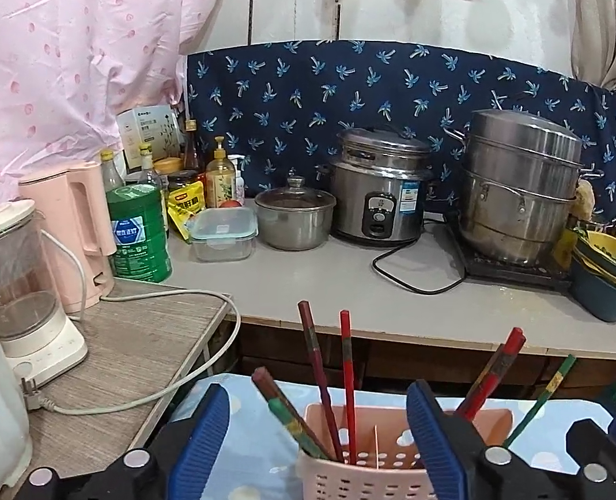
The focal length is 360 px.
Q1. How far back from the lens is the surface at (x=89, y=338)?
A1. 46.3 cm

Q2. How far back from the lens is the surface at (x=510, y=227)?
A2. 66.7 cm

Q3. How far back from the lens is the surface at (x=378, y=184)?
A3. 77.8 cm

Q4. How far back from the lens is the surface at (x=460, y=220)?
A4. 80.2 cm

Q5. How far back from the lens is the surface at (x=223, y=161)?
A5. 95.5 cm

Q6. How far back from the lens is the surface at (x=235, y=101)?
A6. 105.1 cm

